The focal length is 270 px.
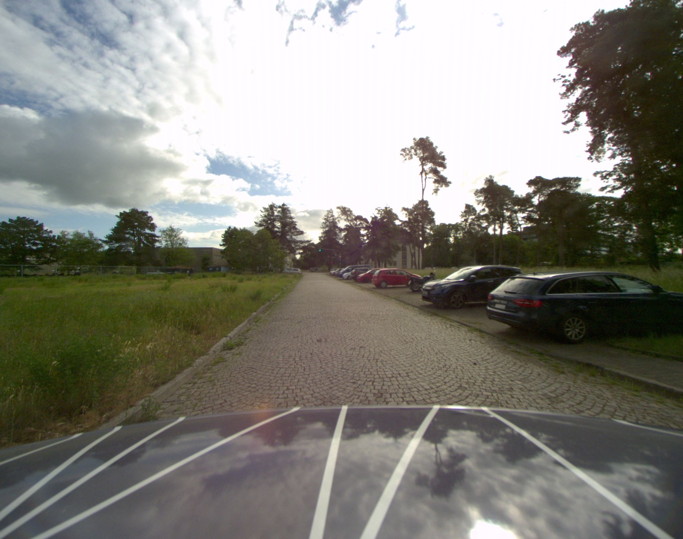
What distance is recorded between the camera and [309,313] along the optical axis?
393 inches

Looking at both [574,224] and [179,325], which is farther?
[574,224]

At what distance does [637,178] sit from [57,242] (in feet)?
391

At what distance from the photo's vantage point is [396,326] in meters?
7.70

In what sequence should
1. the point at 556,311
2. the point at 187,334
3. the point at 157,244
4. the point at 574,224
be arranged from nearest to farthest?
1. the point at 556,311
2. the point at 187,334
3. the point at 574,224
4. the point at 157,244

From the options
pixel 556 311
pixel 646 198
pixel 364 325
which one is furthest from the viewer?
pixel 646 198

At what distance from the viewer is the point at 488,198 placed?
5689 centimetres

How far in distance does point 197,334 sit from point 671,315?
1009cm

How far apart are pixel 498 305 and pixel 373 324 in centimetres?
329

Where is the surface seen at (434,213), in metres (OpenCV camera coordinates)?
(22.86, -13.57, 66.11)

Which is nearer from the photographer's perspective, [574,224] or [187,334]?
[187,334]

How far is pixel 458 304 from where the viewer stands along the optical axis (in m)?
9.90

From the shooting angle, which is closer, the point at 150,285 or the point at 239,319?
the point at 239,319

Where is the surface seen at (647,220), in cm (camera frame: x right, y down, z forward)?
(2223, -352, 1941)

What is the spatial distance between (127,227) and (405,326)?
9185cm

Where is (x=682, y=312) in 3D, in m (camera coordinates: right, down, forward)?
(6.93, 0.88, 5.40)

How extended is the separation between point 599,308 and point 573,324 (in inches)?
23.8

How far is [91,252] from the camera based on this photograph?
3075 inches

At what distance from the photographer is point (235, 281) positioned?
104ft

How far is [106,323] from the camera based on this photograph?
5995 mm

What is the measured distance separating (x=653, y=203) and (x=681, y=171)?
434cm

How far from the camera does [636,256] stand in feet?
65.1

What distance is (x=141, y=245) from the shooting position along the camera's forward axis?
75.4 metres
